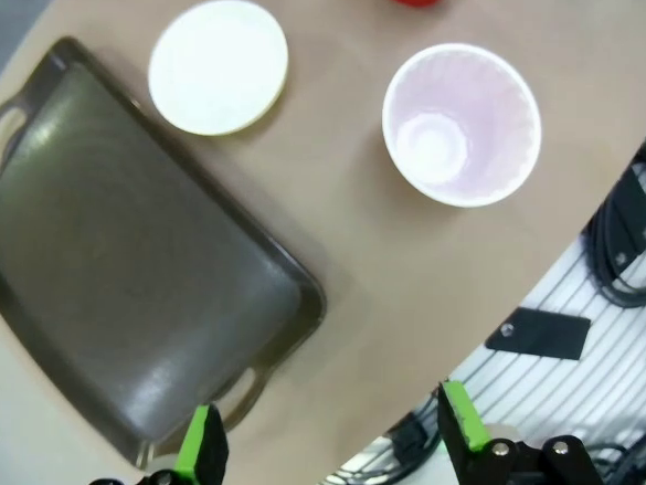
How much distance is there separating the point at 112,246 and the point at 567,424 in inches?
25.41

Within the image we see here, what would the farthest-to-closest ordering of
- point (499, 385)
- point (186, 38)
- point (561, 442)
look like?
point (499, 385) > point (186, 38) > point (561, 442)

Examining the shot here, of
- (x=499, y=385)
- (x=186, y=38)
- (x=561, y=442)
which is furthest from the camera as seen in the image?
(x=499, y=385)

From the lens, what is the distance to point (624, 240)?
1.388ft

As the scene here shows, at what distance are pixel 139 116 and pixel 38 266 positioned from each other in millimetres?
184

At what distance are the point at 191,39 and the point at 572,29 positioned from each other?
37.5 cm

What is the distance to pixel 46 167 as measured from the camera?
320 mm

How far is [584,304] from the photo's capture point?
460mm

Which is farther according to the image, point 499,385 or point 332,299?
point 499,385

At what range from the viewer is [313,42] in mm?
324

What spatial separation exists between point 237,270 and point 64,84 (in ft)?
0.832

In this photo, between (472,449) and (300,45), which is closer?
(472,449)

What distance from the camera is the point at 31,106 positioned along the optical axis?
312 millimetres

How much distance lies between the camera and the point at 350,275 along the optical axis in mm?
344

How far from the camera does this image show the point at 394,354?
0.351m

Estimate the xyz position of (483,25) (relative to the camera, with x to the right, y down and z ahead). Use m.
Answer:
(0.151, -0.201, 0.316)

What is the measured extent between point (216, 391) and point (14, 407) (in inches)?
11.31

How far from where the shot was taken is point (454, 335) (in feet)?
1.140

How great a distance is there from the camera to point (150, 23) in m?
0.314

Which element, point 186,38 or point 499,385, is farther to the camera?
point 499,385

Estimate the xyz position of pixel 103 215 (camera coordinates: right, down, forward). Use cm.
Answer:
(-20.1, -2.5, 32.9)

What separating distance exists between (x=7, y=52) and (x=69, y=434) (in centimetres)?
121.8

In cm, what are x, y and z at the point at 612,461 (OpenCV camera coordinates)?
(48.8, 35.7, 46.7)
